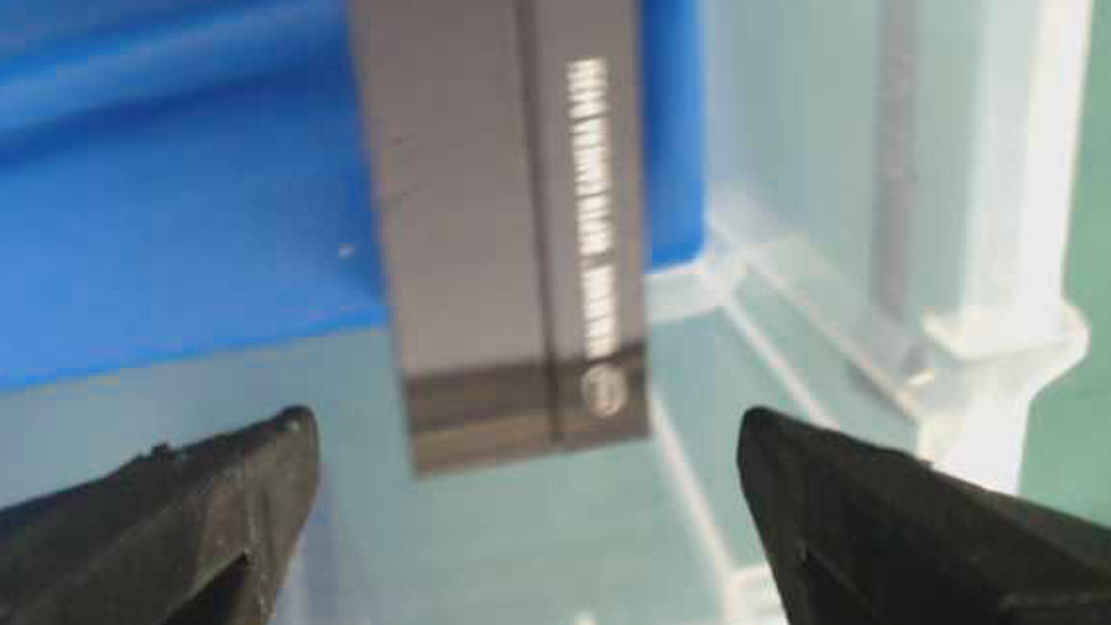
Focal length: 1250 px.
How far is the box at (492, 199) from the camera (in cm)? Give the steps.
Real span: about 5.1 cm
Endpoints: (372, 202), (640, 196)
Span in pixels = sqrt((640 - 372)^2 + (202 - 196)^2) = 268 px
Distance = focal length * real span / span in pixels = 1250 * 5.1 / 268 = 23.8 cm
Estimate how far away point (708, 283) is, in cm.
34.3
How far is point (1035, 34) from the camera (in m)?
0.197
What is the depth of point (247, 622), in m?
0.142
